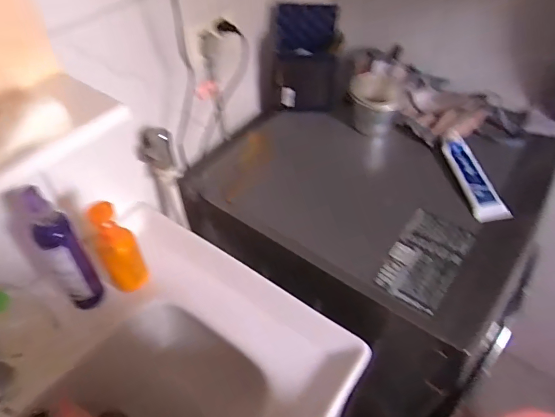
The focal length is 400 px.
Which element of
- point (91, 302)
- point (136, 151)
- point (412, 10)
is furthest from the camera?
point (412, 10)

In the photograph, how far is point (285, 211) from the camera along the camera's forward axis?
0.78 m

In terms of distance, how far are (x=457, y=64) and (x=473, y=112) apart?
450 millimetres

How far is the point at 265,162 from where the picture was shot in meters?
0.81

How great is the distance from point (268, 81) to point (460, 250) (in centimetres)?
49.4

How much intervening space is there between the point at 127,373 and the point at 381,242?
0.45 metres

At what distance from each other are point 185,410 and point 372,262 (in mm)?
371

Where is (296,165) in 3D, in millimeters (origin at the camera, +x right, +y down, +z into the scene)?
(38, -88, 811)

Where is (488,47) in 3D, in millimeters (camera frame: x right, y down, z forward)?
(518, -397, 1004)

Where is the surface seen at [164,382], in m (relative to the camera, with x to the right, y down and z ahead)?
(-0.179, 0.274, 0.624)

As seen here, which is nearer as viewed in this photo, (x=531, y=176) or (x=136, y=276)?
(x=136, y=276)

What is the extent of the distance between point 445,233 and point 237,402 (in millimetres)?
417

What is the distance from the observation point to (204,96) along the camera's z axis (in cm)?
74.3

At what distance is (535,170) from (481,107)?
0.511 feet

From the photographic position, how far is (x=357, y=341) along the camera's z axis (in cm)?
55.5

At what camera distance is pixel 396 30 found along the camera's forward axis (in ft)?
3.28

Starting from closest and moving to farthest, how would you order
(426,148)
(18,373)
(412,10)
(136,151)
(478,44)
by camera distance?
1. (18,373)
2. (136,151)
3. (426,148)
4. (412,10)
5. (478,44)

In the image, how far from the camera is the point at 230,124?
2.777 feet

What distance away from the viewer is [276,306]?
0.59 meters

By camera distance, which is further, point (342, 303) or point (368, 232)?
point (342, 303)

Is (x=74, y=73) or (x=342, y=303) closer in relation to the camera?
(x=74, y=73)

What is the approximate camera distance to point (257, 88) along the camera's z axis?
0.84 m

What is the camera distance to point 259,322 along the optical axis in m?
0.58
